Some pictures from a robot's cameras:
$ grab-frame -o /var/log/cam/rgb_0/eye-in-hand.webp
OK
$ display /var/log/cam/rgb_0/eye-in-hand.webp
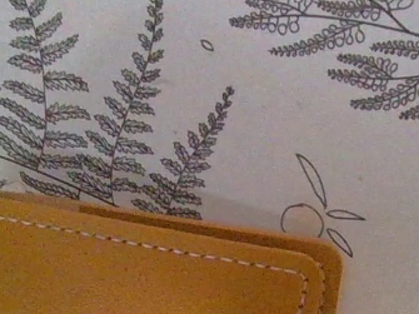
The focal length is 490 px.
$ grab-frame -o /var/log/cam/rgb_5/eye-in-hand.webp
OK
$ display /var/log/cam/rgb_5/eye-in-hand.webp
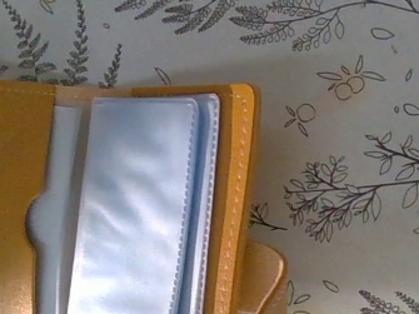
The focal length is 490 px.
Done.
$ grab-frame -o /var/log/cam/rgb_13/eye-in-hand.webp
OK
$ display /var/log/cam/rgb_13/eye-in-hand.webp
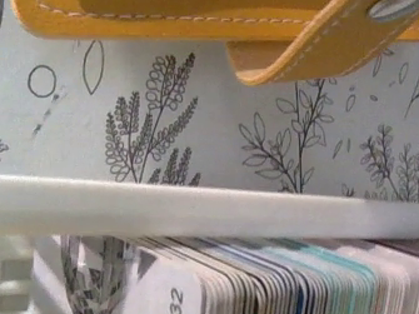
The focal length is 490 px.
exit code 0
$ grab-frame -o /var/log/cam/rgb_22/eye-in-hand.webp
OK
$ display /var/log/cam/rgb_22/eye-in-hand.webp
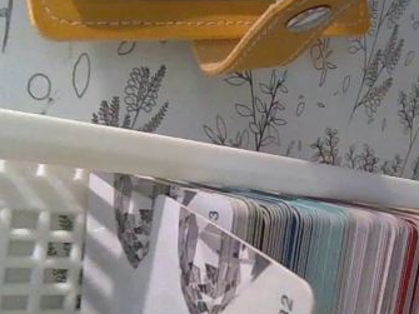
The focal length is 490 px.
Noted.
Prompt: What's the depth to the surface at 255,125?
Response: 16.3 centimetres

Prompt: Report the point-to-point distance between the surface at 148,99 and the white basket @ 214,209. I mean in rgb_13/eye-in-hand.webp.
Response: 4.4 centimetres

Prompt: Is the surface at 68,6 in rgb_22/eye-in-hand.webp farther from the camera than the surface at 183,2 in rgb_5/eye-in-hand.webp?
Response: no

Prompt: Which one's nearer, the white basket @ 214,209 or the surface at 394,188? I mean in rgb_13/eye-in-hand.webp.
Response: the white basket @ 214,209

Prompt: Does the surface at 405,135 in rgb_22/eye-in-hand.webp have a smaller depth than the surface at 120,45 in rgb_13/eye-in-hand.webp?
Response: no

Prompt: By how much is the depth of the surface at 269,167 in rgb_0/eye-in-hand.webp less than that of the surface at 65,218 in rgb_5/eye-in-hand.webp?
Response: 7.3 centimetres

